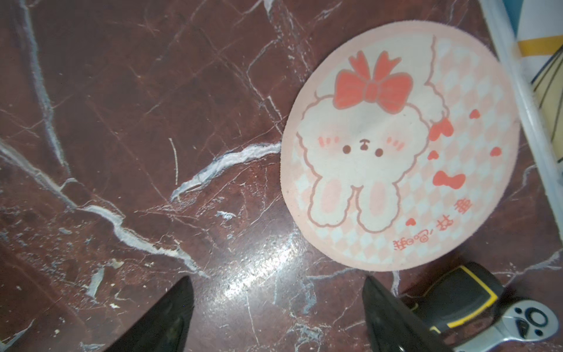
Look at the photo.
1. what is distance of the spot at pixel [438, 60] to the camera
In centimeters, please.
13.6 centimeters
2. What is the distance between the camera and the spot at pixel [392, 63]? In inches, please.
5.4 inches
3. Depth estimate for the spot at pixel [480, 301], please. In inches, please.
6.0 inches
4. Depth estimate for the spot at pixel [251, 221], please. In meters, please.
0.164 meters
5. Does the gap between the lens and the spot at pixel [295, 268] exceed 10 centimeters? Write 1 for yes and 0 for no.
1
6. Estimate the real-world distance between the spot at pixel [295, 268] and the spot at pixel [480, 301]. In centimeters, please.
14.2 centimeters
